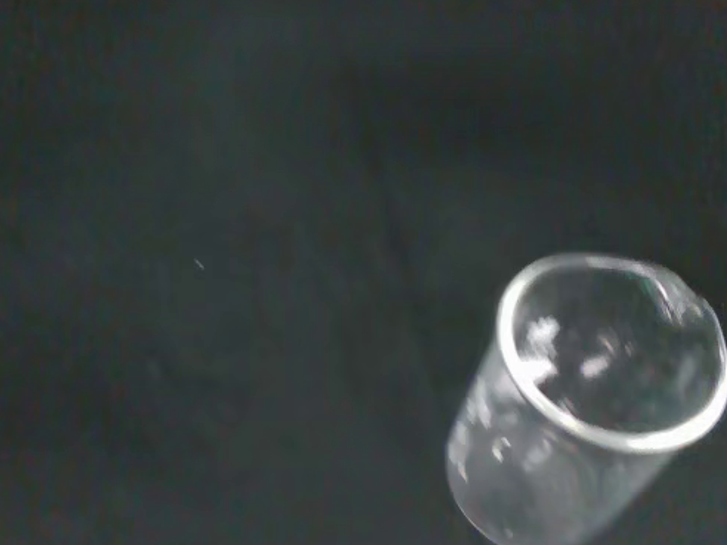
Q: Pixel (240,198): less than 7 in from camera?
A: No.
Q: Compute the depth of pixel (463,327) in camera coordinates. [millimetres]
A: Around 304 mm.
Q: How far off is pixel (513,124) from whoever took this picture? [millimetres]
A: Around 368 mm.
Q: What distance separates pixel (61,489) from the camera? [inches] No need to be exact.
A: Around 10 in.
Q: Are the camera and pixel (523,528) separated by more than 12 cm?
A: Yes.
